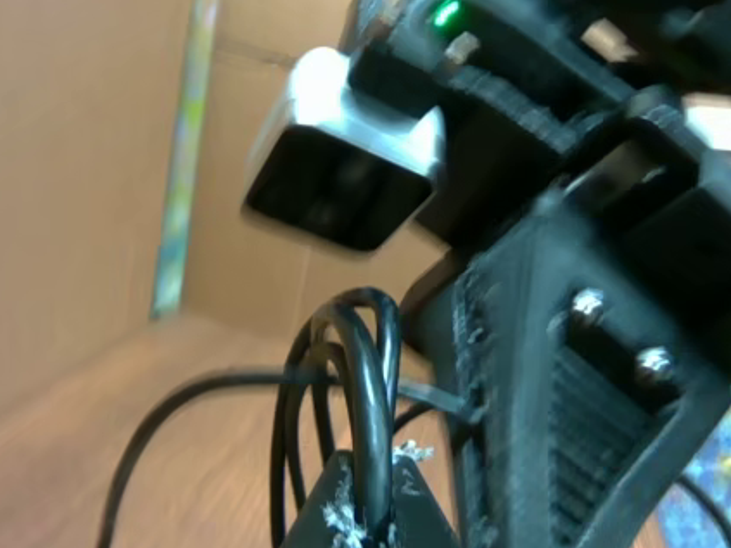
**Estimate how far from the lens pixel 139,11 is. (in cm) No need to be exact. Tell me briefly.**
In camera coordinates, pixel 139,11 has a depth of 68 cm.

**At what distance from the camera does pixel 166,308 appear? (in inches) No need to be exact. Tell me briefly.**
Pixel 166,308 has a depth from the camera of 38 in.

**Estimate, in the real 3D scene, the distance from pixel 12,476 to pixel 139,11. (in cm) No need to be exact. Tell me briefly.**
Pixel 12,476 and pixel 139,11 sit about 54 cm from each other.

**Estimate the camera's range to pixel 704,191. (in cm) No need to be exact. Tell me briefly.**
Looking through the camera, pixel 704,191 is about 12 cm away.

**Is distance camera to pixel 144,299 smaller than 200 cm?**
yep

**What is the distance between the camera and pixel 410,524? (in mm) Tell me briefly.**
From the viewpoint of this photo, pixel 410,524 is 67 mm away.

